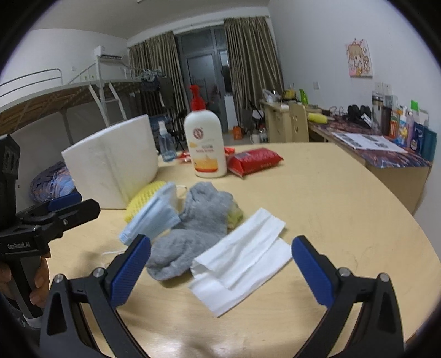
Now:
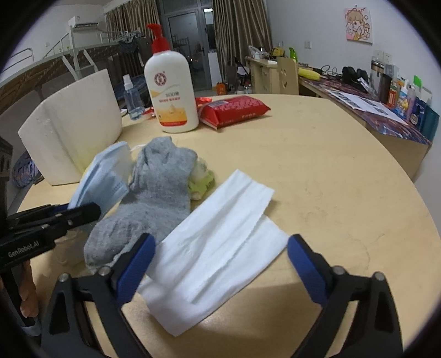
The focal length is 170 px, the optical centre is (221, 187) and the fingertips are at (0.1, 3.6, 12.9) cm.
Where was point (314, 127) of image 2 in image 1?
[319, 172]
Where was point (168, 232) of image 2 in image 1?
[215, 243]
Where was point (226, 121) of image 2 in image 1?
[248, 170]
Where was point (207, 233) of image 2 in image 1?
[242, 244]
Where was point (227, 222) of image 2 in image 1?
[255, 239]
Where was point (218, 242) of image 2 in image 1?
[249, 250]
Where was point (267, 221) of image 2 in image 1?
[280, 240]
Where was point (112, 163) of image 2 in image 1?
[168, 198]
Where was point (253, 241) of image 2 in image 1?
[271, 252]
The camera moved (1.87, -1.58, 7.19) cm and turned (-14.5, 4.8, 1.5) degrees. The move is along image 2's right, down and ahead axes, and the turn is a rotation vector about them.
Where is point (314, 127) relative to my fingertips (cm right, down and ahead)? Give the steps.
In image 1: (319, 172)
Lens distortion: too large to triangulate
Depth by eye ~ 26.2 cm
Right of the camera ~ 17.2 cm
Down from the camera ~ -11.0 cm
Offset = (right, down, depth) - fingertips = (17.2, -11.0, 26.2) - (0.1, 3.6, 12.9) = (17.1, -14.6, 13.3) cm
Would the fingertips close on that exact spot? no
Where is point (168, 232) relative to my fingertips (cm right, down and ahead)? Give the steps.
In image 1: (215, 243)
Lens distortion: too large to triangulate
Depth by eye ~ 13.0 cm
Right of the camera ~ -4.3 cm
Down from the camera ~ 3.6 cm
Offset = (right, down, depth) - fingertips = (-4.3, 3.6, 13.0) - (0.1, 3.6, 12.9) = (-4.4, 0.0, 0.1) cm
Would the fingertips close on that exact spot? maybe
